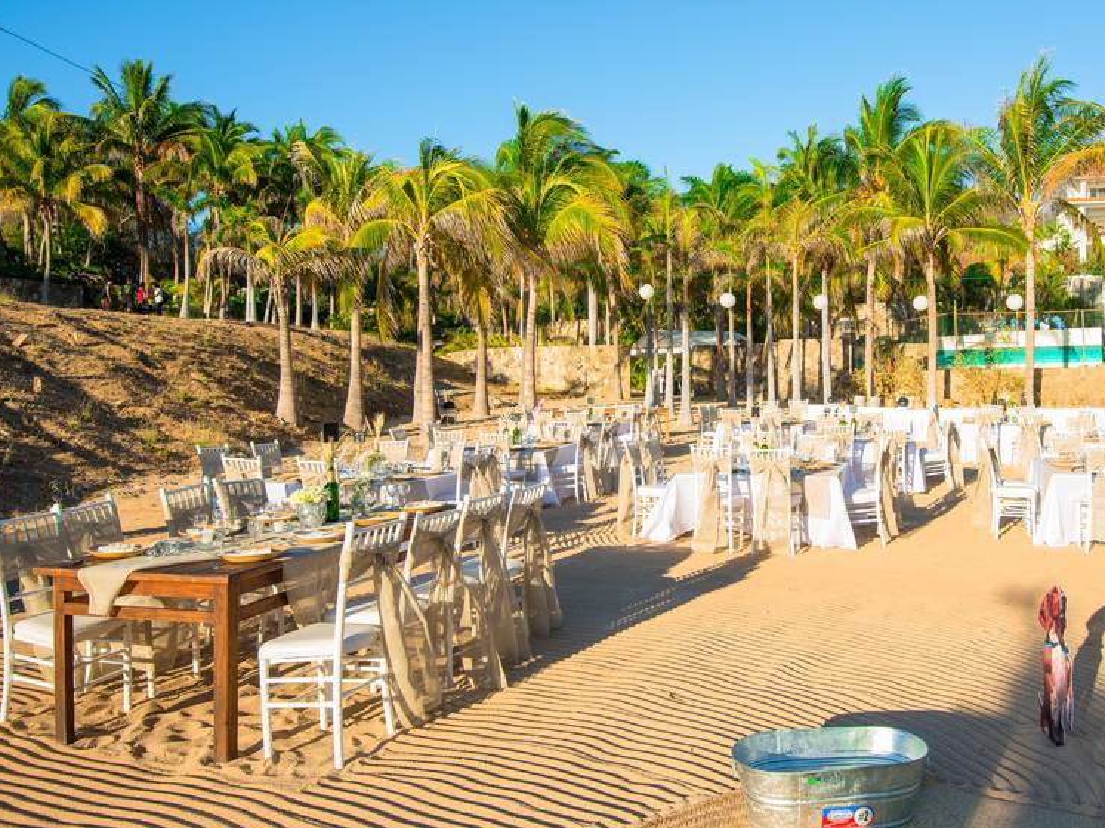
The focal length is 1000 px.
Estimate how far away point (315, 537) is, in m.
5.484
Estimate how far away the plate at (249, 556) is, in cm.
489.8
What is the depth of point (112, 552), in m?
5.027
